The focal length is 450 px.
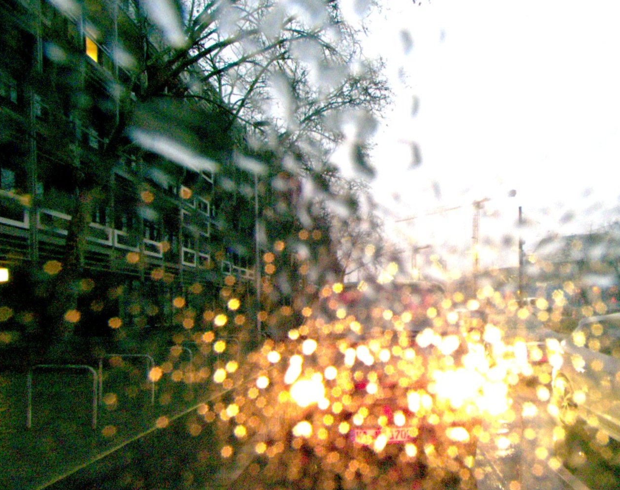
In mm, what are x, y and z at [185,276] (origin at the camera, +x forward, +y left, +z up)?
(31378, 7732, -2293)

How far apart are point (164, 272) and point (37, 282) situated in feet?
19.3

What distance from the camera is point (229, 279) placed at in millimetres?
40743

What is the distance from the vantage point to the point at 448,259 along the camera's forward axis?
6544 centimetres

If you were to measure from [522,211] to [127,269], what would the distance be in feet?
96.2

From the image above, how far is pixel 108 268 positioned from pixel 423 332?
22625 millimetres

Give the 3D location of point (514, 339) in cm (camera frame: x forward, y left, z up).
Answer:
(880, -444, -200)

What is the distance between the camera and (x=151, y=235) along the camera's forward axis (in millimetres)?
29982

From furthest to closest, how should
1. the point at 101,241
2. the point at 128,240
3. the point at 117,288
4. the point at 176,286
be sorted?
the point at 176,286
the point at 128,240
the point at 117,288
the point at 101,241

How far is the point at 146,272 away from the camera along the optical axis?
28.4 m

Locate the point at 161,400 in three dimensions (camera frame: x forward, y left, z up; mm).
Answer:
(8836, 2732, -3000)

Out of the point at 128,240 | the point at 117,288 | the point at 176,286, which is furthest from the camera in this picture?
the point at 176,286

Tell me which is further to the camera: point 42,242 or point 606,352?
point 42,242

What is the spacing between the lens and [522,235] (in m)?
35.5

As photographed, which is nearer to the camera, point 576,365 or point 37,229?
point 576,365

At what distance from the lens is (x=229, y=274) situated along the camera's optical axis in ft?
130

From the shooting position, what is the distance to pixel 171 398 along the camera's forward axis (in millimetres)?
8983

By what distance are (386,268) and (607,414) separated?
58.2 meters

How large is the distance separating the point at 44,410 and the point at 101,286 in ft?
60.8

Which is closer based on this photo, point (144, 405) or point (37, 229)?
point (144, 405)

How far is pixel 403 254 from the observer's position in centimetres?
6268

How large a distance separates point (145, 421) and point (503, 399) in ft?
22.3

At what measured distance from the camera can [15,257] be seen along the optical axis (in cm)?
1933
